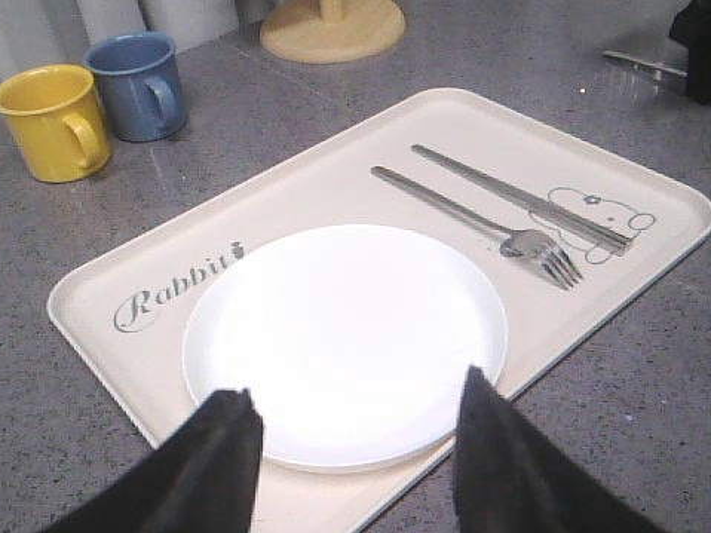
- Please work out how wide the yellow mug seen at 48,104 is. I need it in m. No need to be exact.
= 0.06
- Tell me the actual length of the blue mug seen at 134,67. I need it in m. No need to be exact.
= 0.09
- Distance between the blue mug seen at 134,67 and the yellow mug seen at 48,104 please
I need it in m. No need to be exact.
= 0.08
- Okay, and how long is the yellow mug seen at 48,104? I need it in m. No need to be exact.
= 0.09
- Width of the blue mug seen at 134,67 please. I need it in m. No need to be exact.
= 0.06
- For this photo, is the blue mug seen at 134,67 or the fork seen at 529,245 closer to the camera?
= fork
